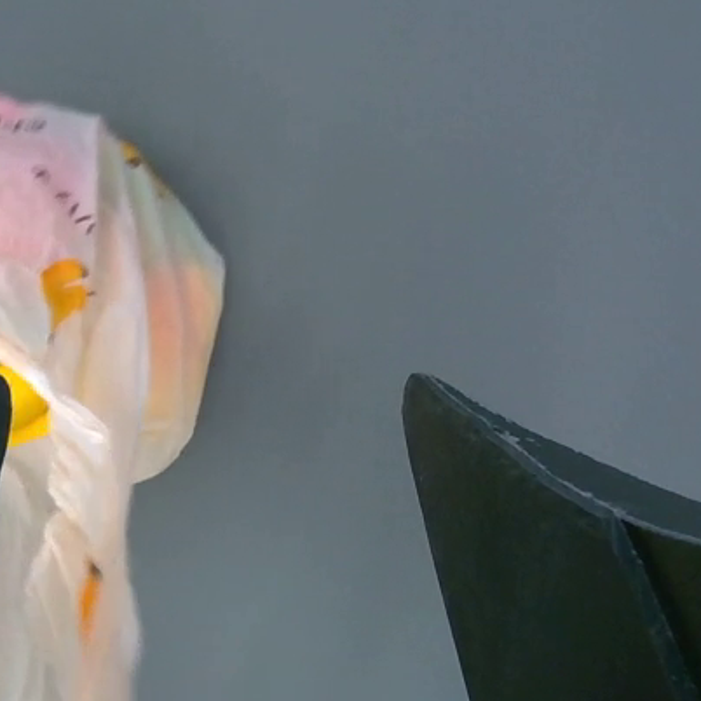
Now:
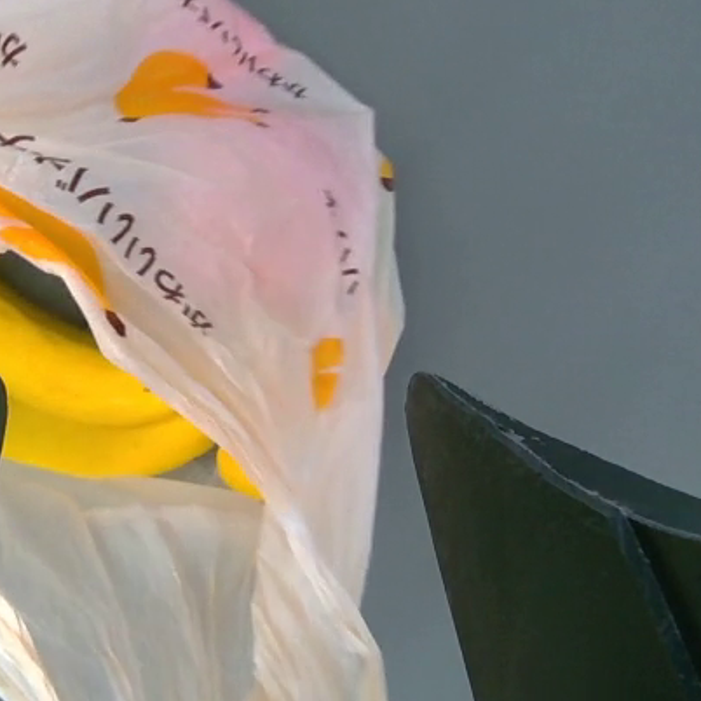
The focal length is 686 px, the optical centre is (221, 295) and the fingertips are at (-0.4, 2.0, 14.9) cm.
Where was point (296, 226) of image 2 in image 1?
[7, 195]
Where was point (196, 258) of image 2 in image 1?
out of view
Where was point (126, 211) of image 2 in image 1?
out of view
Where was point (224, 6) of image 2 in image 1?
out of view
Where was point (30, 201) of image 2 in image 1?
out of view
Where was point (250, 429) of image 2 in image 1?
out of view
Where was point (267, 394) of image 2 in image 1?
[5, 307]
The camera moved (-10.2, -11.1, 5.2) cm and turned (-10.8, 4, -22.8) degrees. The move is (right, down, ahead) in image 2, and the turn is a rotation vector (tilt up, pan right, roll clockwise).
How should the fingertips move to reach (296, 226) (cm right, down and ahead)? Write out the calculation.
In image 1: (7, 195)
Lens distortion: small
Corrected for the turn = (7, 195) rotated by (10.8, -4, 22.8) degrees = (27, -36)
Shift in x = 27 − 296 = -269 px
Pixels from centre = 27 − 221 = -194 px
Depth = (focal length × move right − pixels from centre × move ahead) / shift = (686 × (-10.2) − (-194) × 5.2) / (-269) = (-6997.2 − (-1008.8)) / (-269) = -5988.4 / (-269) = 22.3 cm
Right of the camera = (x − centre x) × depth / focal length = (296 − 221) × 22.3 / 686 = 2.4 cm
Down from the camera = (y − centre y) × depth / focal length = (226 − 295) × 22.3 / 686 = -2.2 cm
From the fingertips = (right, down, depth) − fingertips = (2.4, -2.2, 22.3) − (-0.4, 2.0, 14.9) = (2.8, -4.2, 7.4) cm
If I closed now, would that point be between the fingertips? no
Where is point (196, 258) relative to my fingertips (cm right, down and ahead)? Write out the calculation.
In image 1: out of view, so can't triangulate
Depth by eye ≈ 20.0 cm
Right of the camera = (x − centre x) × depth / focal length = (196 − 221) × 20.0 / 686 = -0.7 cm
Down from the camera = (y − centre y) × depth / focal length = (258 − 295) × 20.0 / 686 = -1.1 cm
From the fingertips = (right, down, depth) − fingertips = (-0.7, -1.1, 20.0) − (-0.4, 2.0, 14.9) = (-0.3, -3.1, 5.1) cm
If I closed now, would that point be between the fingertips? no
